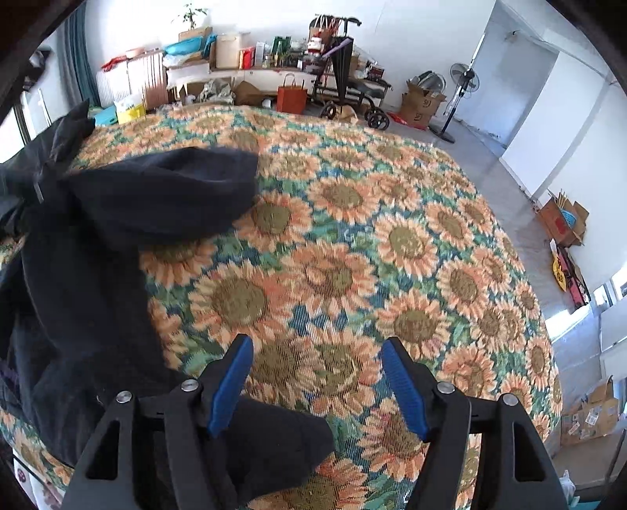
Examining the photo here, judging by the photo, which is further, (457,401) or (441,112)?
(441,112)

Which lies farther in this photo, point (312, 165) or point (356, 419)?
point (312, 165)

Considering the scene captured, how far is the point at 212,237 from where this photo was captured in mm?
201

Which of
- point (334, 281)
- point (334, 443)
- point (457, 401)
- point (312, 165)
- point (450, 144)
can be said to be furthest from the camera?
point (450, 144)

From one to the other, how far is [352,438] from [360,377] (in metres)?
0.044

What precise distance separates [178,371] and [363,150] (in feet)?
1.142

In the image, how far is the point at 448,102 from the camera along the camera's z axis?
7.254 feet

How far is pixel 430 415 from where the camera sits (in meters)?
0.064

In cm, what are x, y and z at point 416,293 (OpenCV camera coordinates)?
(8.9, 1.7, 19.7)

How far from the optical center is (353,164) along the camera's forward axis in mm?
288

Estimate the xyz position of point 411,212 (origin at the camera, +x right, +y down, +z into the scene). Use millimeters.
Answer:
(111, -69, 254)

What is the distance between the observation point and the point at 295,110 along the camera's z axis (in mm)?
1692

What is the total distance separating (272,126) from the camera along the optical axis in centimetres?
32.7

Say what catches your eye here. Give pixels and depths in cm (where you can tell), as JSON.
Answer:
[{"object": "standing fan", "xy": [460, 91]}, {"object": "orange bag", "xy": [292, 98], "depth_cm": 158.8}, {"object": "wheeled cart", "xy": [345, 94], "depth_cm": 156.6}, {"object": "dark garment", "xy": [157, 200]}, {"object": "sunflower cloth", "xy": [392, 235], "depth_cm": 22.8}]

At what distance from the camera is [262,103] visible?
1.681 meters

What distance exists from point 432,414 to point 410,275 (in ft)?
0.511

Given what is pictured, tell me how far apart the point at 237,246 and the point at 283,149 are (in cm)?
16.8

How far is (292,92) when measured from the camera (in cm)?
154.0
